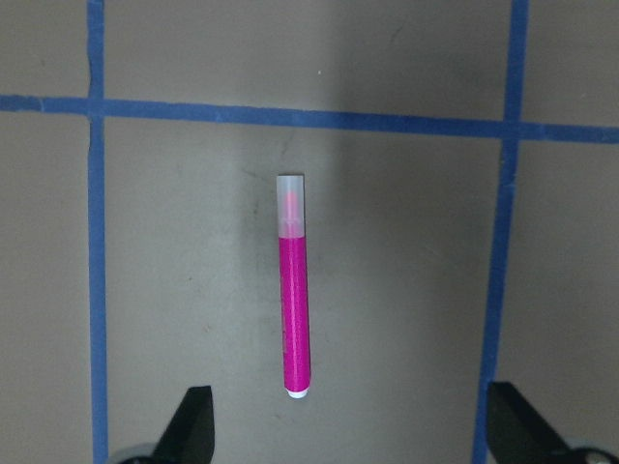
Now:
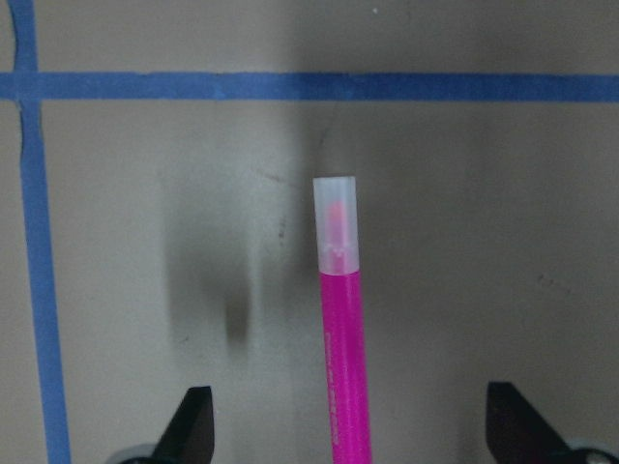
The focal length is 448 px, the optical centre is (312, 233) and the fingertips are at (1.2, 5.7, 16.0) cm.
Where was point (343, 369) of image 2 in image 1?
[291, 296]
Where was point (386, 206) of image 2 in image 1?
[321, 196]
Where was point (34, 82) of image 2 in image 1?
[101, 105]
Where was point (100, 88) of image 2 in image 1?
[143, 111]
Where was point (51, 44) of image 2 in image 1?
[113, 81]
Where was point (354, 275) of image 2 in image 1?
[300, 239]
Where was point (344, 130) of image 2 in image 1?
[298, 145]
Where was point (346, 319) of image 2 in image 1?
[294, 267]
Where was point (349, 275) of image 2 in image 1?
[297, 239]
